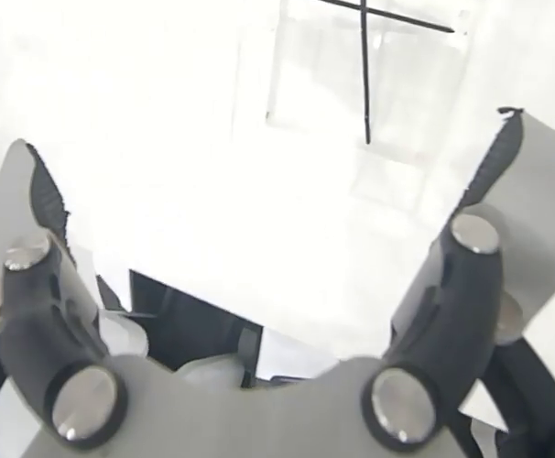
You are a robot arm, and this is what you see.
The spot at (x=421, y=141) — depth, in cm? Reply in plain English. The spot at (x=421, y=141) sits 20.5 cm from the camera.
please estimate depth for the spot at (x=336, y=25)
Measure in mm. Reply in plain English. The distance from the camera to the spot at (x=336, y=25) is 186 mm.
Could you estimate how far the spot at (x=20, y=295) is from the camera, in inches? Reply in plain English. Seen from the camera, the spot at (x=20, y=295) lies at a depth of 3.1 in.
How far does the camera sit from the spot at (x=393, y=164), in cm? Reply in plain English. From the viewpoint of this photo, the spot at (x=393, y=164) is 21.8 cm away.
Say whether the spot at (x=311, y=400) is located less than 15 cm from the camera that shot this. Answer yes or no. yes
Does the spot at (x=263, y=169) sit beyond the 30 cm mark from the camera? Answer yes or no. no
